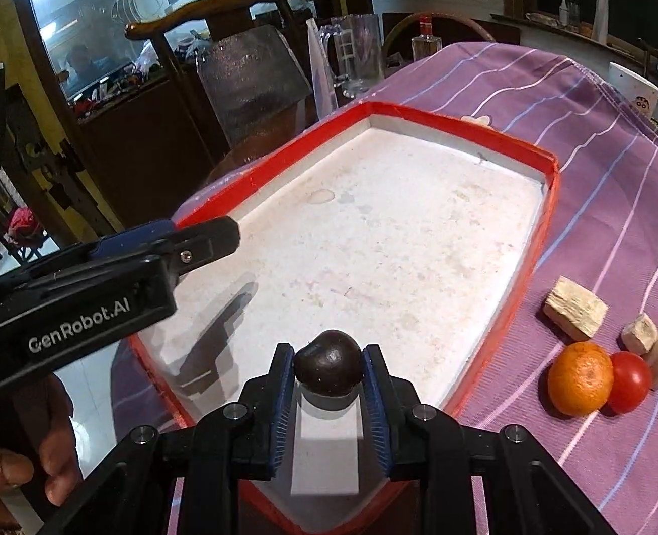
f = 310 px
Is it the case that pixel <277, 70> is closer to the camera than pixel <128, 373>?
Answer:
nope
Where along the depth axis is pixel <222, 156>, counting from the camera? Reply in plain English.
Answer:
Maybe 60.2cm.
At what distance from the camera does pixel <396, 472> appear? Reply in plain English.
Answer:
Depth: 6.3cm.
Give the depth of pixel <435, 20> relative to the camera. Reply in plain English.
Answer:
Depth: 117.4cm.
Which of the two, pixel <302, 455> or pixel <452, 292>, is further from the camera? Reply in plain English.
Answer:
Probably pixel <452, 292>.
